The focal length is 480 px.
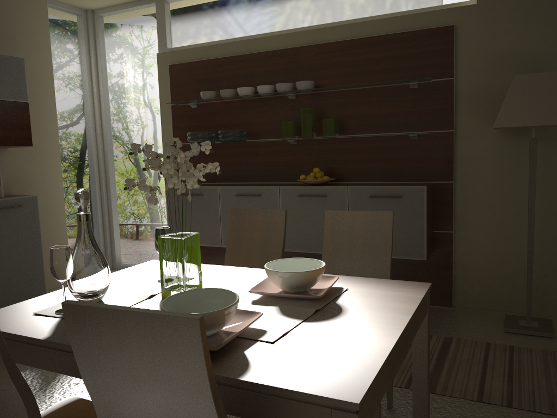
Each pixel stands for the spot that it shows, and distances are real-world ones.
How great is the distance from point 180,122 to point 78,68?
4.81ft

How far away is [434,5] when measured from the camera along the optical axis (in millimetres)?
3911

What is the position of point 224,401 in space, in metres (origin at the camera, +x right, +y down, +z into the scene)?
(-0.13, 0.48, 1.19)

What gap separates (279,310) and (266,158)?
305cm

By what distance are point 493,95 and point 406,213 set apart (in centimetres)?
112

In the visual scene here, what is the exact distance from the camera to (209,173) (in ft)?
16.0

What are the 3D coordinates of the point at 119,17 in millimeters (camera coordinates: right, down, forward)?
(-1752, -2118, 5329)

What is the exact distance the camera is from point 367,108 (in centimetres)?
409

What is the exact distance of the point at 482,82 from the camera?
3717mm

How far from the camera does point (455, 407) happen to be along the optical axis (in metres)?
2.47

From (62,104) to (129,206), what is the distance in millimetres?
1315

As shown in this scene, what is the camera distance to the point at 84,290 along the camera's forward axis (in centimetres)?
174

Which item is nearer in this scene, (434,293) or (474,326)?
(474,326)

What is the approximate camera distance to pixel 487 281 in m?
3.87

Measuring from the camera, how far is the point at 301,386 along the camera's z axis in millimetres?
1113

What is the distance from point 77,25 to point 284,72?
8.57ft

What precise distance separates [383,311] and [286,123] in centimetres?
284

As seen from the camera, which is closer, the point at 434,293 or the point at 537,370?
the point at 537,370

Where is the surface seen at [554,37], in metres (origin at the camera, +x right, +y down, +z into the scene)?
(1.99, -1.24, 3.48)

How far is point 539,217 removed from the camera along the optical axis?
366 cm

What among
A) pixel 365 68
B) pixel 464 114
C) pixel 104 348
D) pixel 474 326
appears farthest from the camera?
pixel 365 68

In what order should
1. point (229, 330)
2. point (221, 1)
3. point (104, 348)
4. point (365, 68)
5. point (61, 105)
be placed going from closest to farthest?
point (104, 348) → point (229, 330) → point (365, 68) → point (221, 1) → point (61, 105)

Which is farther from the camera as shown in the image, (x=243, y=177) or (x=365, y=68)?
(x=243, y=177)
